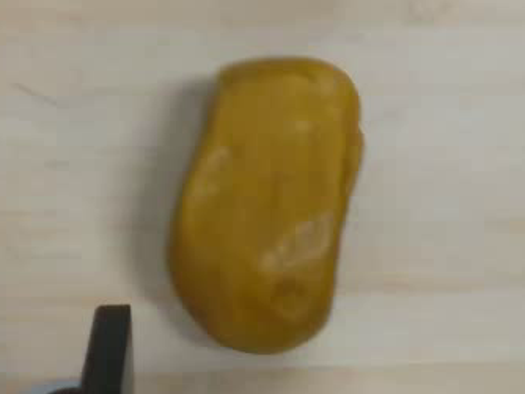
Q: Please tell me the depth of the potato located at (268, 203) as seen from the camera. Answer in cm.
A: 28.1 cm
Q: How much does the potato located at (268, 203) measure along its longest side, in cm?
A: 9.2 cm
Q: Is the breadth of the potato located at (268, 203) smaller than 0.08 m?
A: yes
